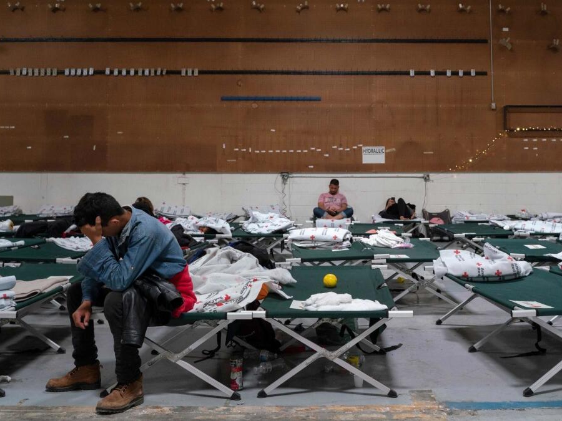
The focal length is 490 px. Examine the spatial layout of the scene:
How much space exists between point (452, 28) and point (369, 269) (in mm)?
6670

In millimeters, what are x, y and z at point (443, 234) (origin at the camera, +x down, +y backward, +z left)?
(366, -7354, -2436)

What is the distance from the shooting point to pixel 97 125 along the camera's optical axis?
852 centimetres

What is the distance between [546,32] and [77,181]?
853 cm

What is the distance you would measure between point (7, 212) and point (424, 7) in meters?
7.77

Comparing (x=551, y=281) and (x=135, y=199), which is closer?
(x=551, y=281)

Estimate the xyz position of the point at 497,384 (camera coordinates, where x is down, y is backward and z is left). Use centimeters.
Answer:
(89, -249, -110)

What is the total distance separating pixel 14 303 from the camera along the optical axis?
2.47 meters

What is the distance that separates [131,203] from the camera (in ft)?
27.0

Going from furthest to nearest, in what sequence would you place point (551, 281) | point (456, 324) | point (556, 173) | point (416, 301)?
1. point (556, 173)
2. point (416, 301)
3. point (456, 324)
4. point (551, 281)

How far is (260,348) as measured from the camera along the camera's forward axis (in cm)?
286

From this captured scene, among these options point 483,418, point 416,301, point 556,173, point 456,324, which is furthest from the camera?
point 556,173

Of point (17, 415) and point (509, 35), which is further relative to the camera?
point (509, 35)

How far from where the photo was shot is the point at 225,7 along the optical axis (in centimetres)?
860

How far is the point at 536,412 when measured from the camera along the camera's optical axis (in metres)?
2.15

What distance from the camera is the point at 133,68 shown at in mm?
8546

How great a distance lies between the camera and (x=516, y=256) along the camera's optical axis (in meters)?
3.74

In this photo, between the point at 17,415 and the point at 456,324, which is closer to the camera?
the point at 17,415

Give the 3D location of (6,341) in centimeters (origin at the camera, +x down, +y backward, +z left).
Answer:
(85, -324, 178)

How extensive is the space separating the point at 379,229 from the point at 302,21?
476 centimetres

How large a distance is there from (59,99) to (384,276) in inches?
254

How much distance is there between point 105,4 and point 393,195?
6.03 meters

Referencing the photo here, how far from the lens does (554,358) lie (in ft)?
9.37
